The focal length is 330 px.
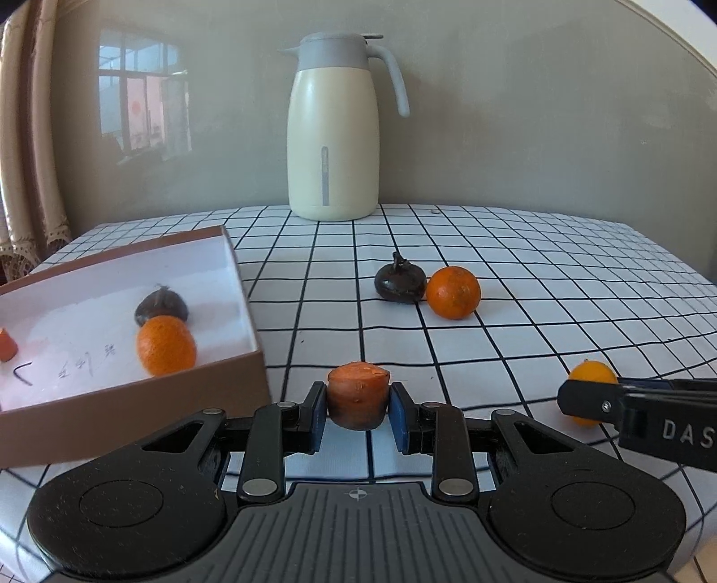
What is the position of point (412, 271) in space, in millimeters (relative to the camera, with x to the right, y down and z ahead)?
(43, -30, 265)

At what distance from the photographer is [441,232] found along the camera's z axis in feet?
1.39

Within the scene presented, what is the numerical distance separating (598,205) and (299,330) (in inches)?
26.76

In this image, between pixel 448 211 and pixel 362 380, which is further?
pixel 448 211

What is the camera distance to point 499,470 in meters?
0.08

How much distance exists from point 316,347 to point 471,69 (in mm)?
525

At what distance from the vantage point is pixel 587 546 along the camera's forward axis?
0.119ft

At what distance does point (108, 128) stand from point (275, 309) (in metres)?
0.57

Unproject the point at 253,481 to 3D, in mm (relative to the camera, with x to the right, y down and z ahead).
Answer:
(-22, 37, 62)

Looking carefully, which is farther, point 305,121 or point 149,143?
point 149,143

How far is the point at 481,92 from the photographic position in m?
0.46

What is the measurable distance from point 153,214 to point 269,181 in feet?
0.79

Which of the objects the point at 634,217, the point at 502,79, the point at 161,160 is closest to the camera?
the point at 502,79

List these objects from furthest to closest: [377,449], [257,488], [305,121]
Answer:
[305,121] > [377,449] > [257,488]

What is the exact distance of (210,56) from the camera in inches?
15.89

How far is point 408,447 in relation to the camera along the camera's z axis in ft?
0.32

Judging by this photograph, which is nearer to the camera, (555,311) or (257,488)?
(257,488)

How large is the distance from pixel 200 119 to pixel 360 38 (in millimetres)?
302

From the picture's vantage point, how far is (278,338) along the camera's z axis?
231 mm

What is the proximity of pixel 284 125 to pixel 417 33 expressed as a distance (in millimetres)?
274

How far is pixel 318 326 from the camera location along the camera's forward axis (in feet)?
0.80

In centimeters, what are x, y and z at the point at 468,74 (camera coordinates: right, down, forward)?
(18.4, -39.4, 44.1)

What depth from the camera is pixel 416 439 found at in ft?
0.32
